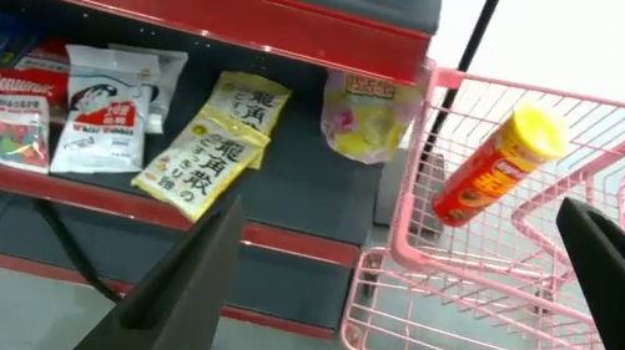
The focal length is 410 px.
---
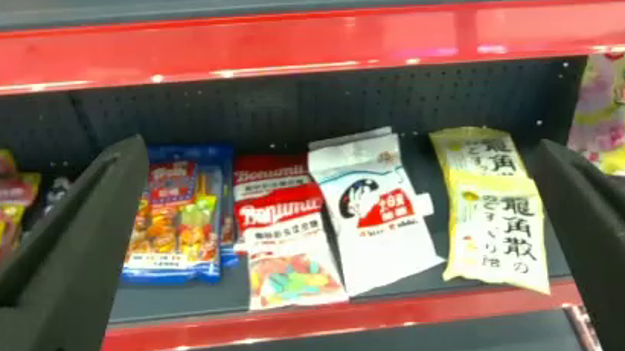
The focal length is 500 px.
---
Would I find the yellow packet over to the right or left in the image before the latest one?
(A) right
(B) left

(B)

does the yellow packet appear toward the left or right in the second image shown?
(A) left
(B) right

(B)

